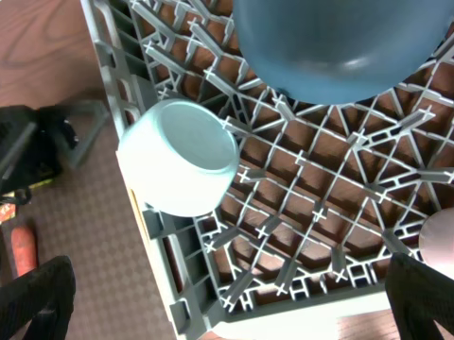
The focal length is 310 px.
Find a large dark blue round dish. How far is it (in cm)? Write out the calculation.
Pixel: (332, 50)
Opposite edges: (241, 51), (432, 51)
Size in pixels = 432 - 241 = 191 px
Physical size: about 16.4 cm
Depth = focal length * physical size / size in pixels = 310 * 16.4 / 191 = 26.6 cm
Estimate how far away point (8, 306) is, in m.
0.07
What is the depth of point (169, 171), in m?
0.28
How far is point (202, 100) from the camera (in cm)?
38.7
